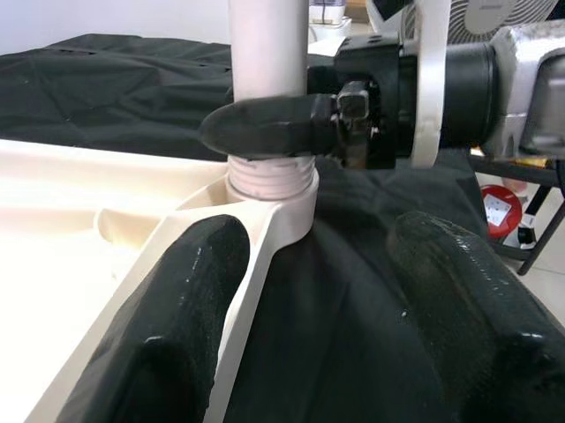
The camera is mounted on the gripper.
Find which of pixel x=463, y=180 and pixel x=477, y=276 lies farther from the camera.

Pixel x=463, y=180.

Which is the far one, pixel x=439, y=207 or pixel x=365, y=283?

Pixel x=439, y=207.

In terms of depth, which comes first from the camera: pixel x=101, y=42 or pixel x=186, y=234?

Pixel x=186, y=234.

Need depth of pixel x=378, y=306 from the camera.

19.0 cm.

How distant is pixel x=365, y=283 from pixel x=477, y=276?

14.3 cm.

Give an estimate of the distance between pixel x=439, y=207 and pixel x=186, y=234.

22.3 cm.

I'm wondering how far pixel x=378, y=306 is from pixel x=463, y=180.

15.6 cm.

